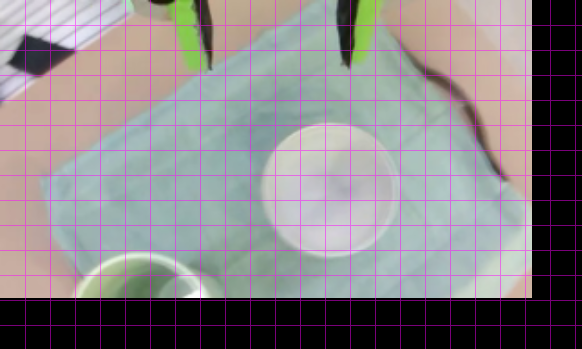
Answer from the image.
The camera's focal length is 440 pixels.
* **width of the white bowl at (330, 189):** 12.5 cm
